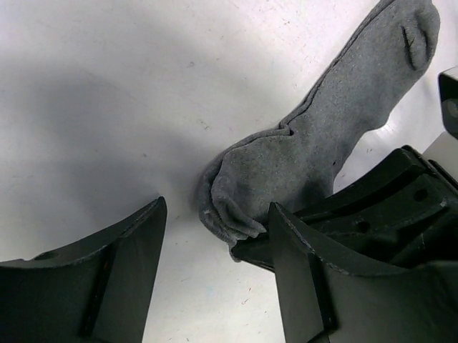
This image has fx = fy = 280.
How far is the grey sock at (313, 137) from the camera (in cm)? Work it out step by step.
Actual size ≈ 20.4 cm
Opposite edges: (214, 232), (438, 18)
Size in pixels = √((438 - 214)² + (232 - 18)²) = 310 px
Depth = focal length × actual size / size in pixels = 280 × 20.4 / 310 = 18.4 cm
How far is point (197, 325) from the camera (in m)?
0.226
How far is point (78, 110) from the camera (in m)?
0.112
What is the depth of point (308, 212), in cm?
17.9
